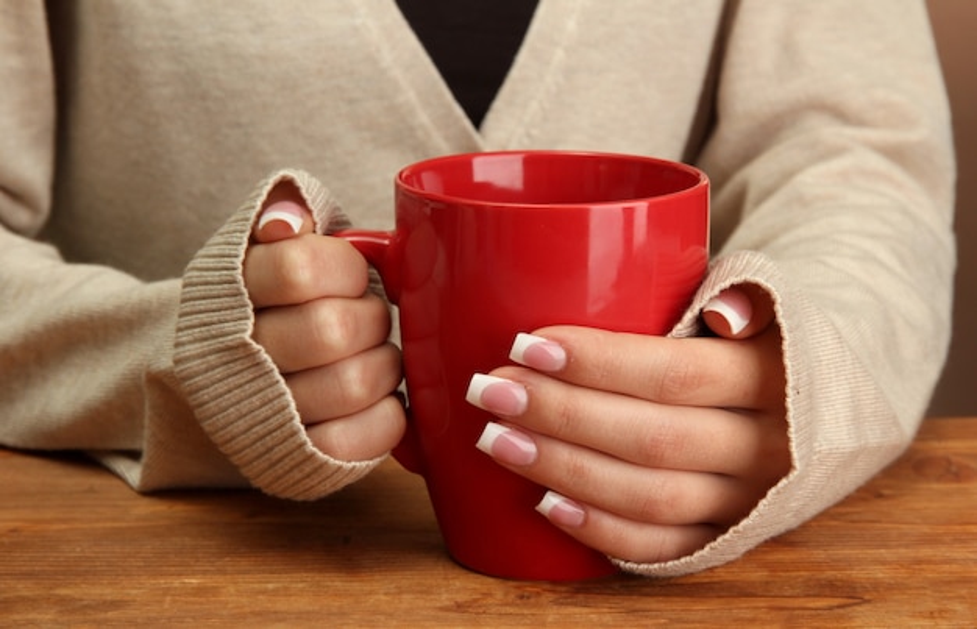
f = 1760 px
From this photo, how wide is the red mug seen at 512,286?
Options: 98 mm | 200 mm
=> 98 mm
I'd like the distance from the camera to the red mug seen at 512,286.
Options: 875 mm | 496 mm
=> 496 mm
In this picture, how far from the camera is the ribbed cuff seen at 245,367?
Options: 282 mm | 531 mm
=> 531 mm
